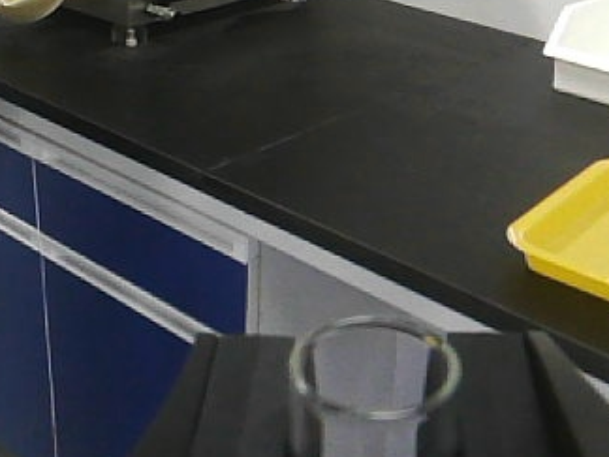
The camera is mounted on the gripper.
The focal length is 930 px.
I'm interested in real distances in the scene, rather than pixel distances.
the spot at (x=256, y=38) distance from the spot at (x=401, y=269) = 68.2 cm
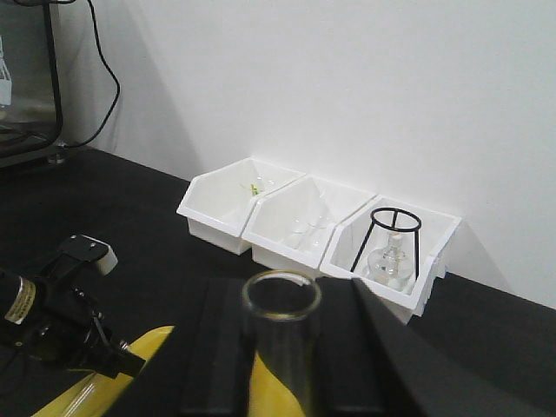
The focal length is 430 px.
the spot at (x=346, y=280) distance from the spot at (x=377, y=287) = 53.9 cm
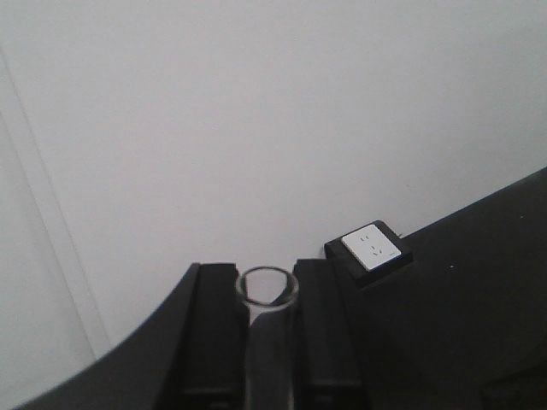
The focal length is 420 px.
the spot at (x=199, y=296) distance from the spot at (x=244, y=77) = 62.8 cm
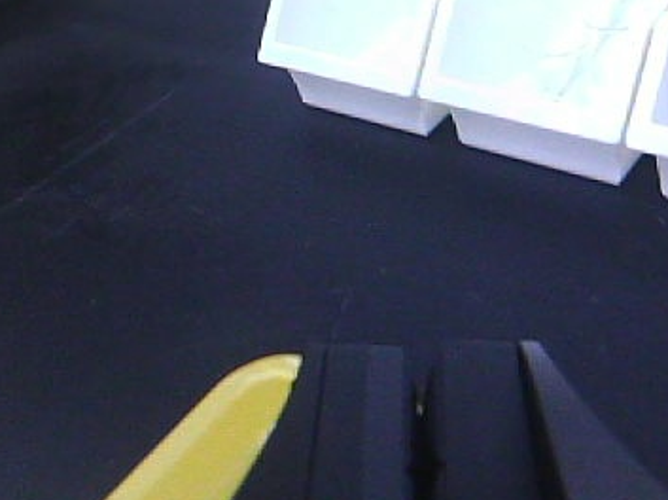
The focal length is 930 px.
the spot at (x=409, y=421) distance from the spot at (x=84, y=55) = 90.3 cm
